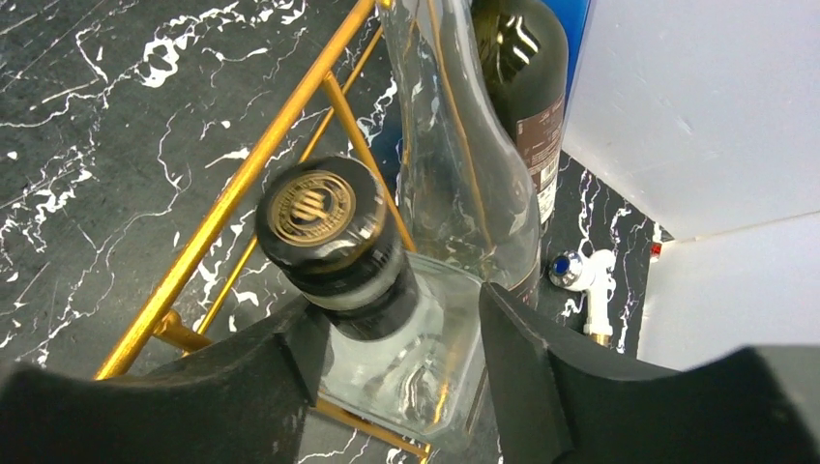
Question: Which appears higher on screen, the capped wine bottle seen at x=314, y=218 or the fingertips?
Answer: The capped wine bottle seen at x=314, y=218 is higher in the photo.

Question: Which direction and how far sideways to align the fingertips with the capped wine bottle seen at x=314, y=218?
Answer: About 1.8 cm left, I think.

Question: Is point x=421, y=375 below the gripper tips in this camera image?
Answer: Yes.

